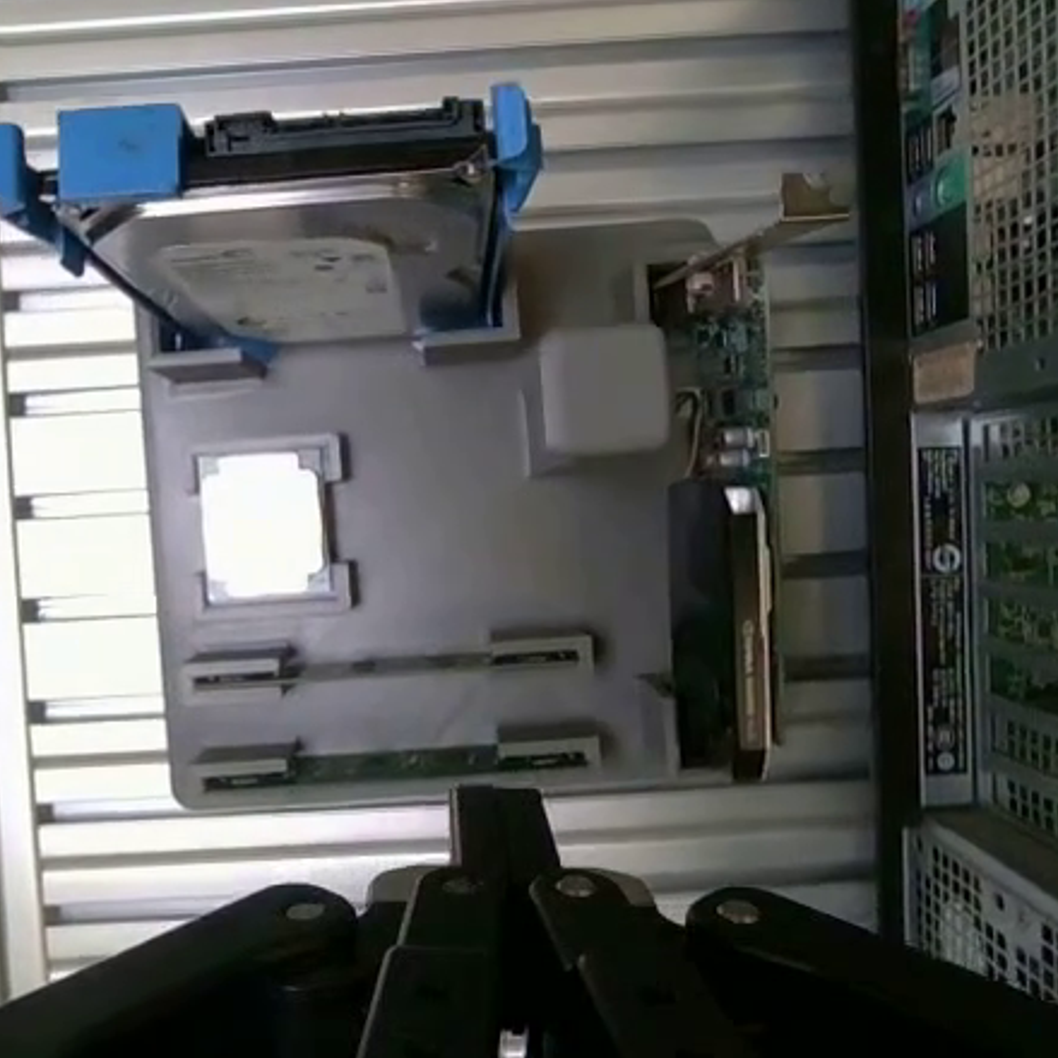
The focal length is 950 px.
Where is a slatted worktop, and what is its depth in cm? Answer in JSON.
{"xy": [378, 37], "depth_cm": 36.0}
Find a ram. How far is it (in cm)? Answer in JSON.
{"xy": [378, 768], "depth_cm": 35.2}
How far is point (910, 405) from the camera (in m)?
0.338
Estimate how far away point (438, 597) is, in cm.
35.3
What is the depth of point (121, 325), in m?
0.363
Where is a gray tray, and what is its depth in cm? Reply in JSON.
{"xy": [453, 544], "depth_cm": 35.3}
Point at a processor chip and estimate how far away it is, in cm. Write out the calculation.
Location: (263, 530)
Endpoints: (257, 452), (269, 599)
Size in pixels = √((269 - 257)² + (599 - 452)²) = 147 px
Actual size ≈ 5.3 cm
Depth = focal length · actual size / size in pixels = 950 · 5.3 / 147 = 34.3 cm
